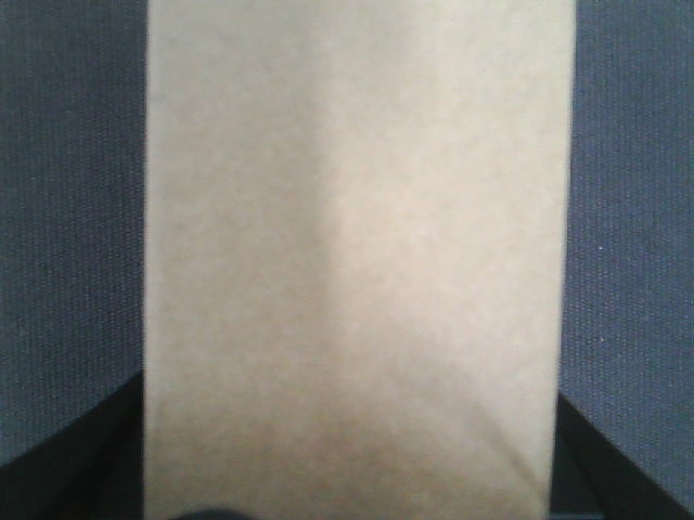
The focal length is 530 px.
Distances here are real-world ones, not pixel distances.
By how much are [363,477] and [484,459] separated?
17mm

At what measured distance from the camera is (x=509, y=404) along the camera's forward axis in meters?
0.07

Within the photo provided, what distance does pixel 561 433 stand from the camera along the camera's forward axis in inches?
3.30

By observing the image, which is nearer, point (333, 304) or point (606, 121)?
point (333, 304)

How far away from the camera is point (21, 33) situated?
0.21 metres

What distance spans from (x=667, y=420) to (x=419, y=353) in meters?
0.21

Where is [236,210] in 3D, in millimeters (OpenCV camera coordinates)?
(-14, -4, 74)

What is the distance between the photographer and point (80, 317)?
0.22 metres

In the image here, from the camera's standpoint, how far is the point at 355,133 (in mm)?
73

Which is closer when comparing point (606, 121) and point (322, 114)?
point (322, 114)

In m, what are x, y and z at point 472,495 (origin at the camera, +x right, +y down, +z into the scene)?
(0.018, 0.034, 0.073)

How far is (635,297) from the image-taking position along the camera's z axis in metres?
0.22

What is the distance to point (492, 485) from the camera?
2.89 inches

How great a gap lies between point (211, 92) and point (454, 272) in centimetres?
4.2

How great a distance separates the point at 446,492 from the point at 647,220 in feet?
0.63

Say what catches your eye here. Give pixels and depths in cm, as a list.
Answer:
- package (359,217): 7.3 cm

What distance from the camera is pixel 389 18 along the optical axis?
7.3 centimetres
